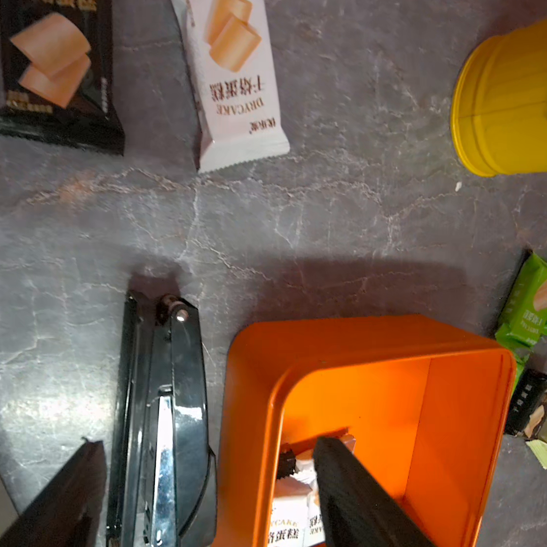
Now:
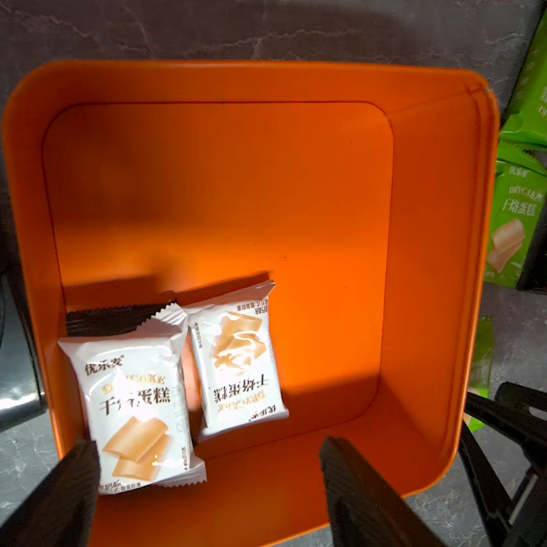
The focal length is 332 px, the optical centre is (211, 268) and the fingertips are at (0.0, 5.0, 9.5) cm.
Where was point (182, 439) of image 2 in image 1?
out of view
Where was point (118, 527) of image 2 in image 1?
out of view
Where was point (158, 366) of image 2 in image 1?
[297, 514]
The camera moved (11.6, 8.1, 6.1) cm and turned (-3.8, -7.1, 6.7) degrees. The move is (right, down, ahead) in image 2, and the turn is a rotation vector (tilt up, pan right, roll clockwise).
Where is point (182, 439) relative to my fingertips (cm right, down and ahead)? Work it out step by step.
Match in image 1: out of view, so can't triangulate
Depth ≈ 15.3 cm
Right of the camera ≈ -1.3 cm
Down from the camera ≈ 7.4 cm
From the fingertips = (right, down, depth) - fingertips = (-1.3, 7.4, 15.3) - (0.0, 5.0, 9.5) = (-1.3, 2.4, 5.8) cm
Between the fingers? no
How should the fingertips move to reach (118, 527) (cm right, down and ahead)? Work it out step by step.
Match in image 1: out of view, so can't triangulate
Depth ≈ 15.4 cm
Right of the camera ≈ -4.3 cm
Down from the camera ≈ 11.3 cm
From the fingertips = (right, down, depth) - fingertips = (-4.3, 11.3, 15.4) - (0.0, 5.0, 9.5) = (-4.3, 6.3, 5.9) cm
Between the fingers? no
